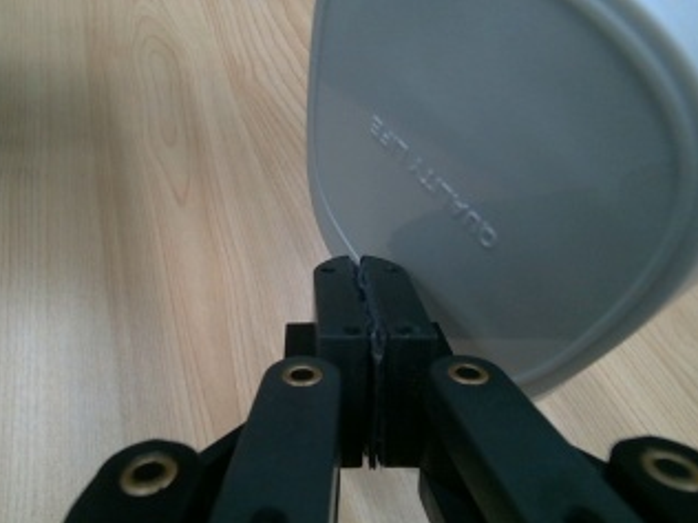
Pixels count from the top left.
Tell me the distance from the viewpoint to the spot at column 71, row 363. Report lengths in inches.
7.7 in.
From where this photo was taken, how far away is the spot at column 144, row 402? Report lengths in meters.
0.190 m.
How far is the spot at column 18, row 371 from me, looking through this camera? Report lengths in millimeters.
188 mm.
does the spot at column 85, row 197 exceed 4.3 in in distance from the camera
Yes.
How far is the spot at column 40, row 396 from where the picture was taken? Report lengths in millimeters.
184 mm.
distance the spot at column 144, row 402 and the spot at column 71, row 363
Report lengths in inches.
1.5 in.
